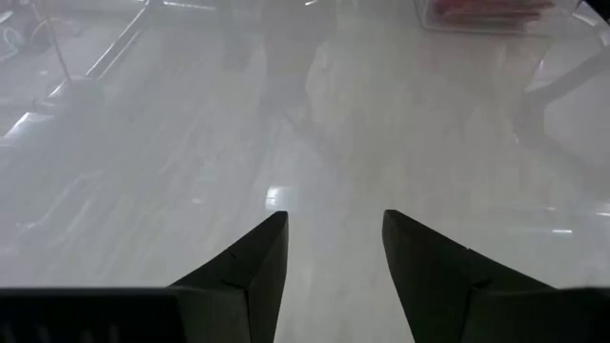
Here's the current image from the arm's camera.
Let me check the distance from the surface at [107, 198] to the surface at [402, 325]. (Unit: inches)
7.4
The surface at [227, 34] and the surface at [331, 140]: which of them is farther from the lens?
surface at [227, 34]
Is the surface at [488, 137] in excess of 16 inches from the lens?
no
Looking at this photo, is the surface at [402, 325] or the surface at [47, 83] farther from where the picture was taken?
surface at [47, 83]
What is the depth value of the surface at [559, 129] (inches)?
9.6
